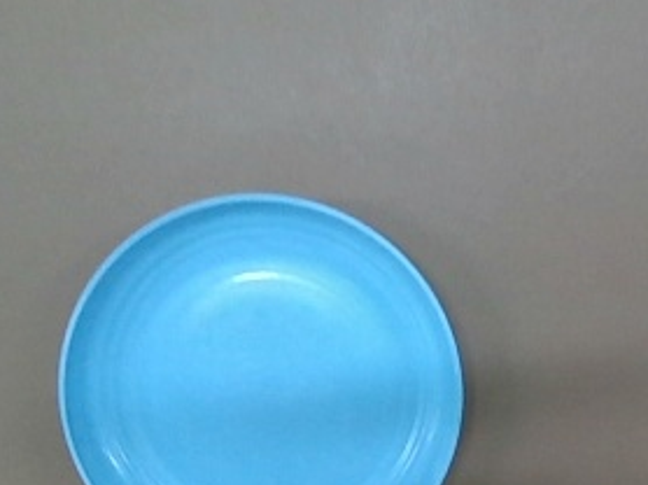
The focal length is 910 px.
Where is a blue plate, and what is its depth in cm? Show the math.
Position in the image: (266, 388)
Edge pixels: (59, 391), (462, 391)
Span in the image = 462 − 59 = 403 px
Physical span ≈ 19.7 cm
Distance = focal length × physical span / span in the image = 910 × 19.7 / 403 = 44.5 cm
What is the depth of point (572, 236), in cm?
46.1
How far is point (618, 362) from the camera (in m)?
0.471
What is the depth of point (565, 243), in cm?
46.1
